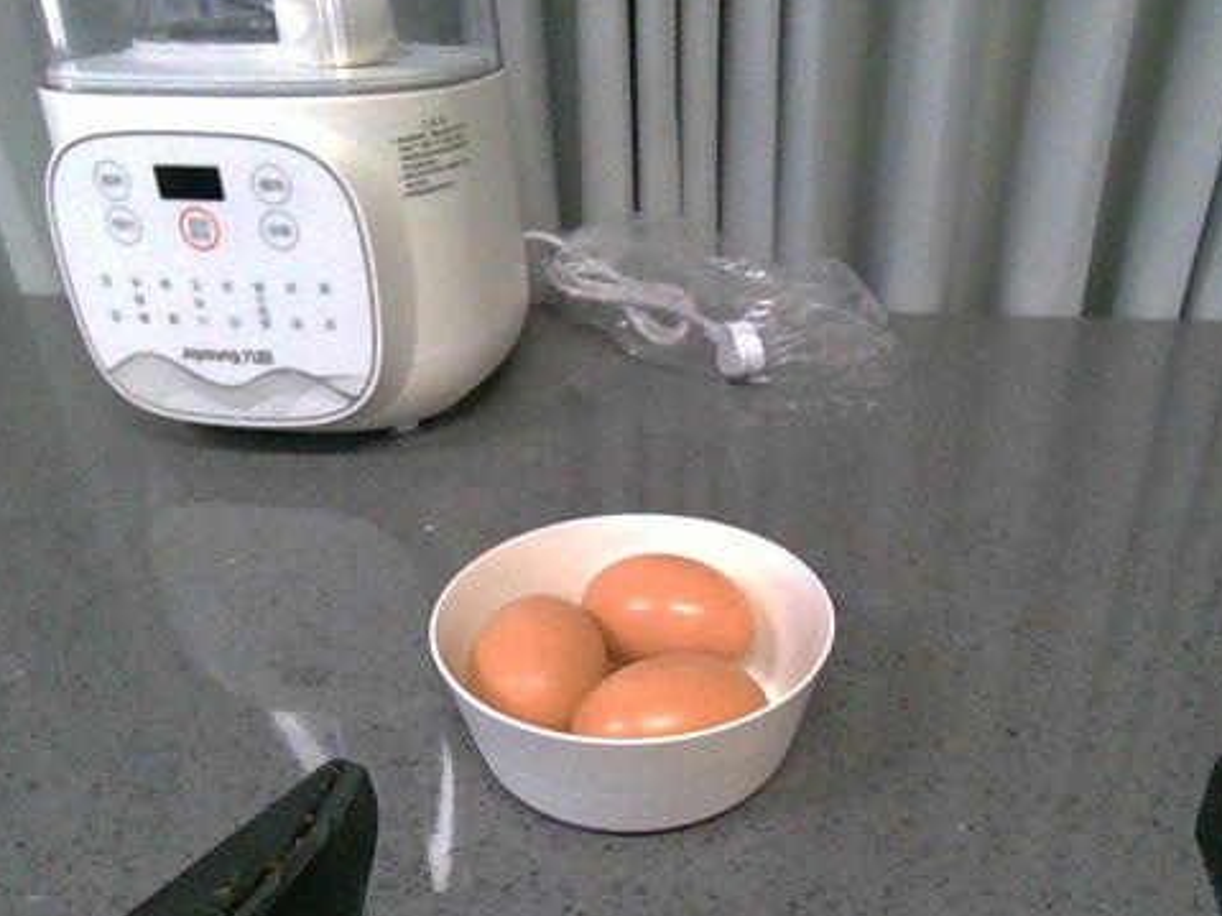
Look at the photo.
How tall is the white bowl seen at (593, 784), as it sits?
45 millimeters

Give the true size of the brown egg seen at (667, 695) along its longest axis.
52 millimeters

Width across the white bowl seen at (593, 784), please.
110 millimeters

